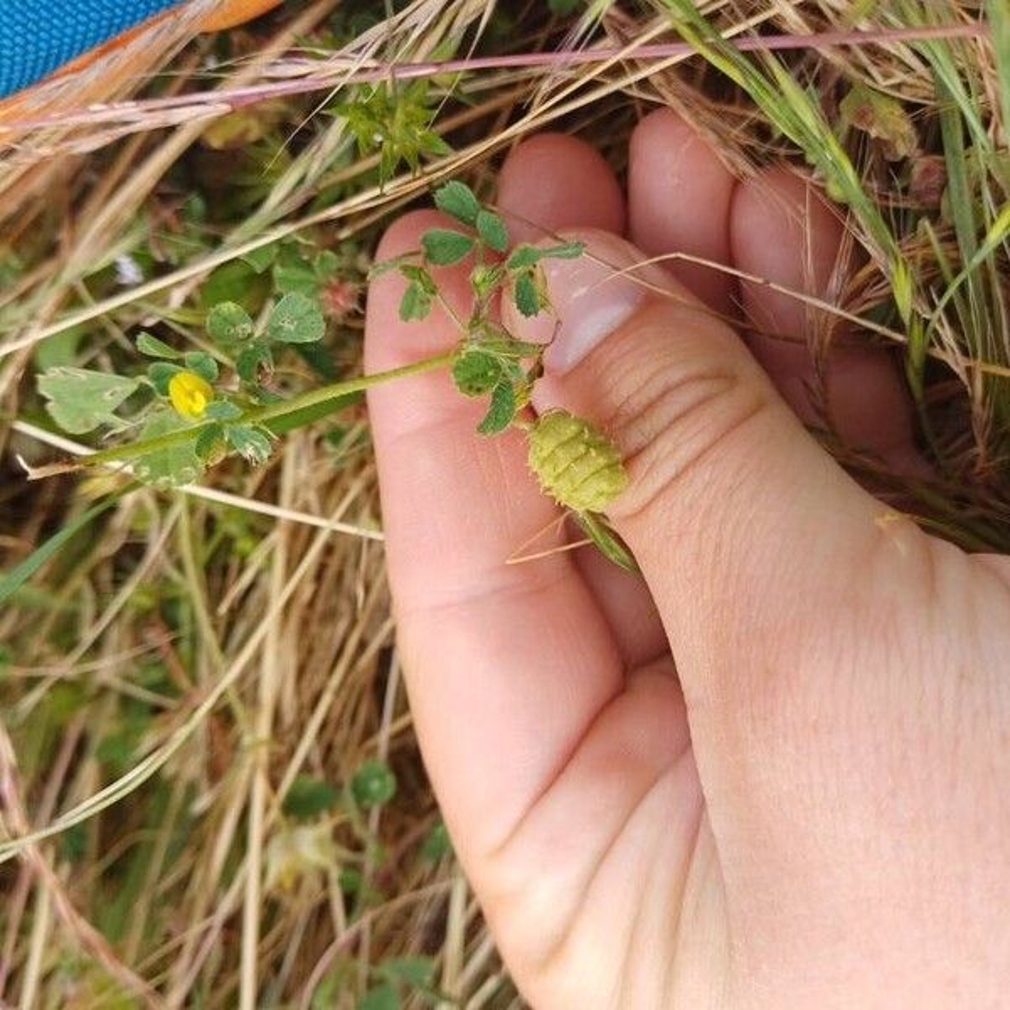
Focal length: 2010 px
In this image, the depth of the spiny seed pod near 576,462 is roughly 24.0 cm.
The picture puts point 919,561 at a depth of 23.4 cm.
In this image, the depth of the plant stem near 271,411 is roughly 22.8 cm.
